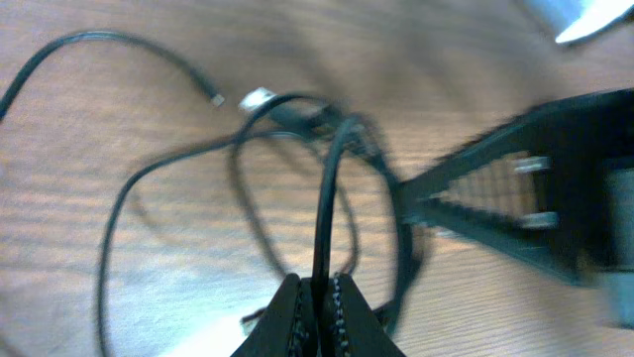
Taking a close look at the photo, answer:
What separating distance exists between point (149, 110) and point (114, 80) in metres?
0.03

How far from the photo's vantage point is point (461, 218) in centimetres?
14.3

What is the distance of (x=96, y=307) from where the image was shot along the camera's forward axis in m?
0.21

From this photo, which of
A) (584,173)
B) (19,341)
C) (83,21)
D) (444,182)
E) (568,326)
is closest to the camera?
(584,173)

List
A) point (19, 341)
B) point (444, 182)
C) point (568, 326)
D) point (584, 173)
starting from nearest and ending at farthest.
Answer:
1. point (584, 173)
2. point (444, 182)
3. point (19, 341)
4. point (568, 326)

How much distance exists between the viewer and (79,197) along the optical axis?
0.21m

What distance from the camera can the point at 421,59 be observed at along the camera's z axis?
0.30 meters

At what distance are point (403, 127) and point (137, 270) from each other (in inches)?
9.31

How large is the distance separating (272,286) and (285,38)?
196 millimetres

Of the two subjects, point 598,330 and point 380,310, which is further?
point 598,330

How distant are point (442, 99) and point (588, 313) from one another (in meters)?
0.28

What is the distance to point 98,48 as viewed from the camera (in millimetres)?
220

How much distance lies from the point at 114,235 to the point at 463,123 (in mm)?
304

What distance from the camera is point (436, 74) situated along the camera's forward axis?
30.2cm

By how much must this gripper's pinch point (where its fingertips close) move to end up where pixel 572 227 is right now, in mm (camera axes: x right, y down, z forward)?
(87, -17, 13)

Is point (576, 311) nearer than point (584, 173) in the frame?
No

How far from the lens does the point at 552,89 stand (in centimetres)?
34.5

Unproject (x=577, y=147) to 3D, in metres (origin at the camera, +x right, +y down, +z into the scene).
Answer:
(0.084, -0.010, 0.104)

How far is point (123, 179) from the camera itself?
0.717 feet

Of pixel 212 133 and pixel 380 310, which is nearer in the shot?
pixel 212 133

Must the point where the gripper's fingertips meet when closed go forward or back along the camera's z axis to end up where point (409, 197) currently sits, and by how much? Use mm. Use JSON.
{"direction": "forward", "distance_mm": 64}

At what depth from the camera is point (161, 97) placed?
0.754ft

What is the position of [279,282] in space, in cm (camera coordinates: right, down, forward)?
(-3.0, 7.8, 24.4)

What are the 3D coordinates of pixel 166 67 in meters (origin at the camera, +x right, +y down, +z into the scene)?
(-0.111, -0.080, 0.232)

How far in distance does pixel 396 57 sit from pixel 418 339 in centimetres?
24.9

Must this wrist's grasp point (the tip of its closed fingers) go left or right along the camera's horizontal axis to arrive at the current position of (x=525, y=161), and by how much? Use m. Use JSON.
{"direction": "right", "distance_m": 0.075}

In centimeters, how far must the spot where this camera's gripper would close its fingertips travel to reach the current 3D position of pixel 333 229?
16.4
